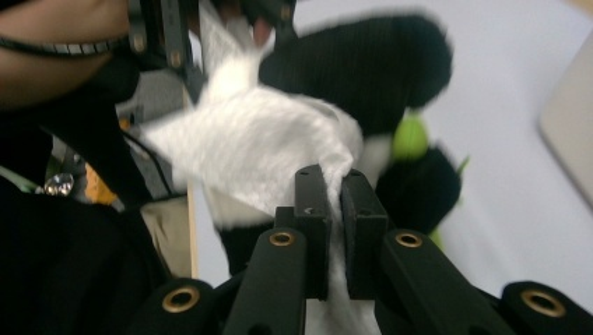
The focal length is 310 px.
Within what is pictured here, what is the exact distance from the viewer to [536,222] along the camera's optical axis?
242 mm

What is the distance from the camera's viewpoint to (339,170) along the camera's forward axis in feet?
0.318

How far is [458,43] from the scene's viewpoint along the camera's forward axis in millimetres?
375

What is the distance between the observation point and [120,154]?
506 millimetres

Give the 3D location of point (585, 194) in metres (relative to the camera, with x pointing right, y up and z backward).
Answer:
(0.238, -0.023, -0.249)

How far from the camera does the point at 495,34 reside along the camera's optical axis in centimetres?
37.4

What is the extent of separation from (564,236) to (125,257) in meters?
0.415

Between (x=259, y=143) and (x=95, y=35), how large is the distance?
29.5 cm

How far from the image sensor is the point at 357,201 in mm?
80

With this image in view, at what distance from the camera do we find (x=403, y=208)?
119 mm

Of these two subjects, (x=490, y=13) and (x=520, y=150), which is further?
(x=490, y=13)

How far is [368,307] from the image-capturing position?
8.2 cm

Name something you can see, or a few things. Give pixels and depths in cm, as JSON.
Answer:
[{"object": "plush", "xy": [364, 69], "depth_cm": 12.1}, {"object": "white wipe", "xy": [252, 147], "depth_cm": 10.5}]

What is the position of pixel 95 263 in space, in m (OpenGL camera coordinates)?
(-0.211, -0.101, -0.317)

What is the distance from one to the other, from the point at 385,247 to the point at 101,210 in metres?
0.421

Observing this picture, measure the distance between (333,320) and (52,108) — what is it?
1.422 feet

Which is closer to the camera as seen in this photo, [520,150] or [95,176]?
[520,150]

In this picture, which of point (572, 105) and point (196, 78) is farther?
point (572, 105)
